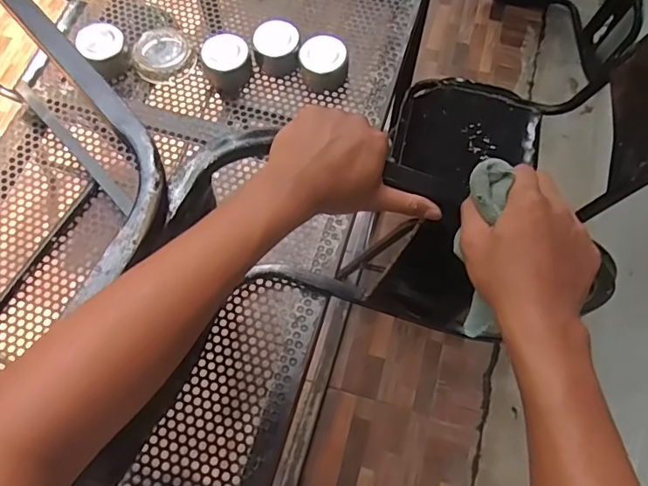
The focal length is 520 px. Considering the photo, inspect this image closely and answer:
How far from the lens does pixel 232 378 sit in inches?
27.60

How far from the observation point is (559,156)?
1753 millimetres

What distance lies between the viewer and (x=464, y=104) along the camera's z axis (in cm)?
120.5

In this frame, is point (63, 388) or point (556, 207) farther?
point (556, 207)

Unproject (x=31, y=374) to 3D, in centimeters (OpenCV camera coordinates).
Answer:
(-15.3, 6.9, 27.0)

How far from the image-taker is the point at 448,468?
1.329 metres

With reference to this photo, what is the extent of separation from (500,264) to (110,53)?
2.605 ft

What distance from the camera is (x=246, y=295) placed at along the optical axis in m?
0.744

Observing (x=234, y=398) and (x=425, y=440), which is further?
(x=425, y=440)

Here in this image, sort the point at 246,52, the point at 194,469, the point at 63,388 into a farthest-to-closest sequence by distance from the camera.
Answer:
the point at 246,52
the point at 194,469
the point at 63,388

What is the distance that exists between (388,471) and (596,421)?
1.143 m

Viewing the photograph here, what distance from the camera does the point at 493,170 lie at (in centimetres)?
37.7

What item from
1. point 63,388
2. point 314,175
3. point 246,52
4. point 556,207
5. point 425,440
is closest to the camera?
point 63,388

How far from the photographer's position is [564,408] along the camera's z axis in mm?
306

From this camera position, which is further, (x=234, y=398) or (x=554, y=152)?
(x=554, y=152)

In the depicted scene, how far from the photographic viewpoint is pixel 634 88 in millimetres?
940

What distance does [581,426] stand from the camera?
0.300 metres

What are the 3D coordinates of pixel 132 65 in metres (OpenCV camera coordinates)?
(-0.335, -0.311, 0.903)

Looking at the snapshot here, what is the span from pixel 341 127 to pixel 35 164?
2.221ft

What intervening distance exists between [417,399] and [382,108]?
860 millimetres

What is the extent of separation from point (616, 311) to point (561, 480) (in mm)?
1034

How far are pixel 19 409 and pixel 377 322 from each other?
1258 mm

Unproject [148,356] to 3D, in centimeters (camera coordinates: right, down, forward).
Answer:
(-10.2, 6.6, 30.1)
